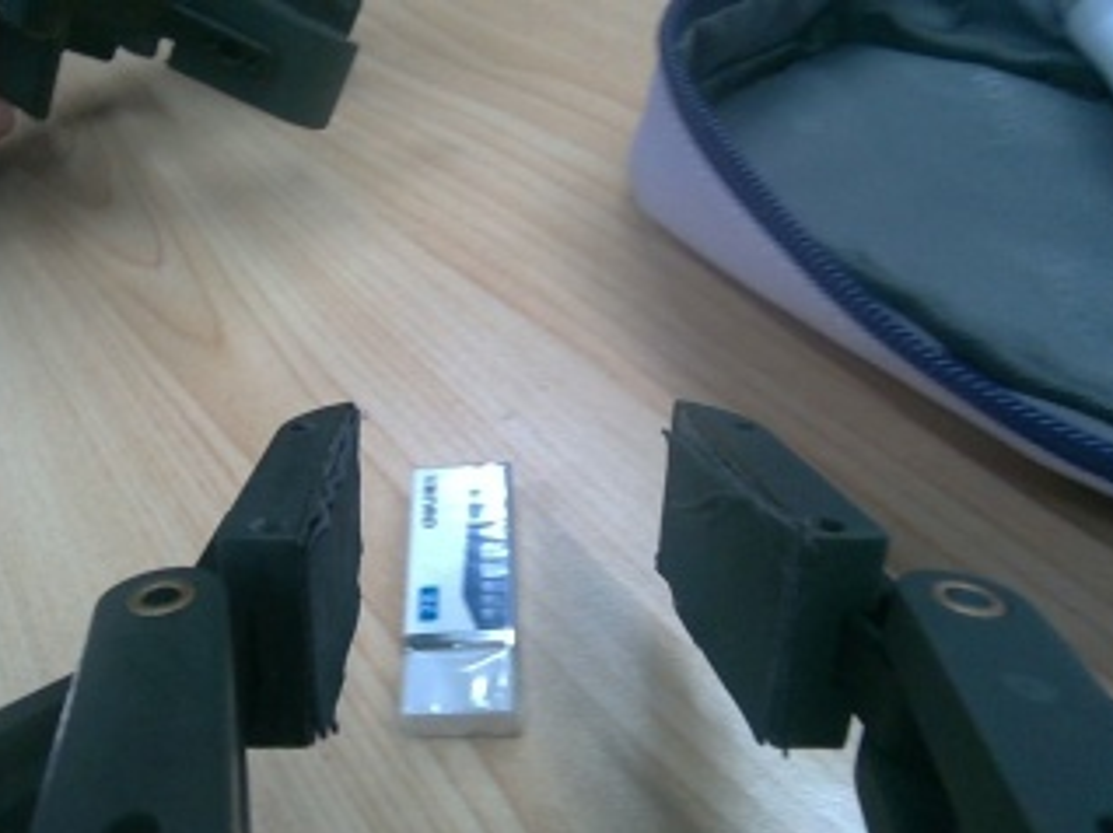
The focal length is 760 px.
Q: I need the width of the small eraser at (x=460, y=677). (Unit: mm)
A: 17 mm
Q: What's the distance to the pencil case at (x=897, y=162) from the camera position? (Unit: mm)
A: 167 mm
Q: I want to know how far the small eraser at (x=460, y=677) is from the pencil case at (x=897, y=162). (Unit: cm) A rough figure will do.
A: 15 cm
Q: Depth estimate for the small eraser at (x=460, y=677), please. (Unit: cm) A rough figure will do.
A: 11 cm
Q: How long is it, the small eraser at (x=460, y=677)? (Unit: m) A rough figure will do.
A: 0.04 m
